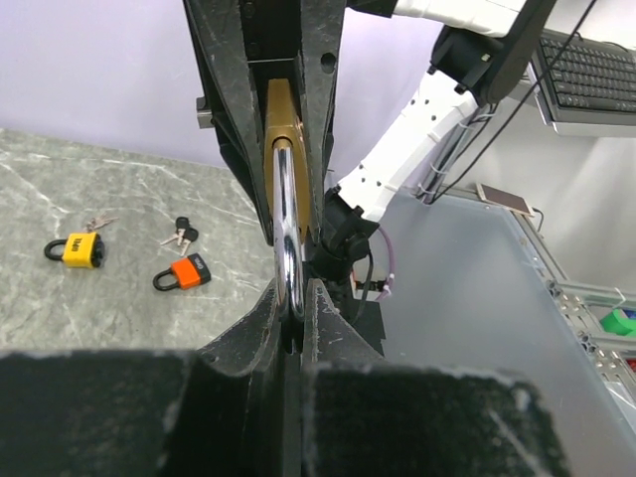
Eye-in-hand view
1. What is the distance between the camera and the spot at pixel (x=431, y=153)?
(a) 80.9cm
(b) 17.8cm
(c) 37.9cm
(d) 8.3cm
a
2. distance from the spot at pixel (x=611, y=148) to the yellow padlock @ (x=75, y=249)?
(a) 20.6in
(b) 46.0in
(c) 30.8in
b
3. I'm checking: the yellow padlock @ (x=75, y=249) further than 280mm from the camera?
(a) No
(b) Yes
b
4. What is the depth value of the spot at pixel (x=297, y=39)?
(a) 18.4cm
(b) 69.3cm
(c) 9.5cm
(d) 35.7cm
a
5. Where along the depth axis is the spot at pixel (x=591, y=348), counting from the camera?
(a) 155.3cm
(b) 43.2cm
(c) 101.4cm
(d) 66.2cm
d
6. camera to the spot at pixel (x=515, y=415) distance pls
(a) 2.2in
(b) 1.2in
b
